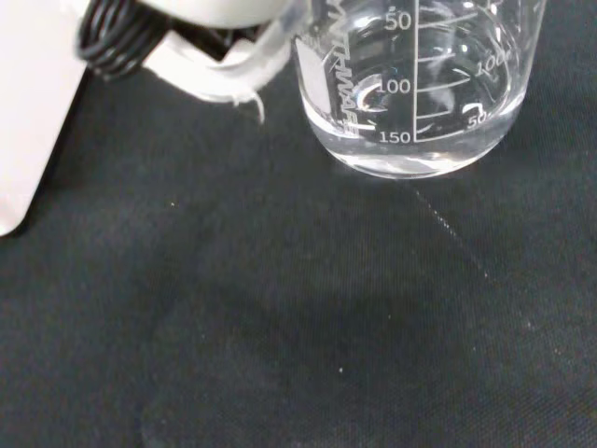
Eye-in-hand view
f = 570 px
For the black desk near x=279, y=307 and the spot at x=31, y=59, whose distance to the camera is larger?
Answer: spot at x=31, y=59
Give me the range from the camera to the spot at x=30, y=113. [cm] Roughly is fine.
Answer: 17
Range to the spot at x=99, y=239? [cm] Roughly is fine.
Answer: 16
